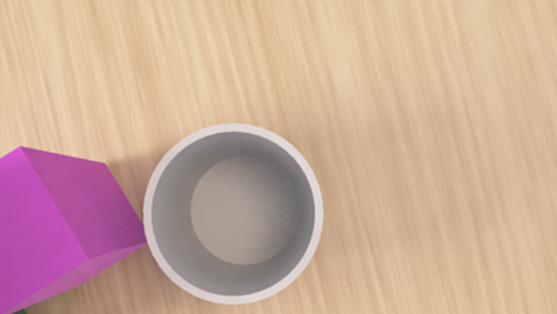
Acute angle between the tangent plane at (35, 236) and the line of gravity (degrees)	90°
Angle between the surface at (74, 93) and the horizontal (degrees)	0°
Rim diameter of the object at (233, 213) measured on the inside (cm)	5.8 centimetres
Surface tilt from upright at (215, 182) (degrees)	90°
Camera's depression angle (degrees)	87°
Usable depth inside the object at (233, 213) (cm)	7.7 centimetres
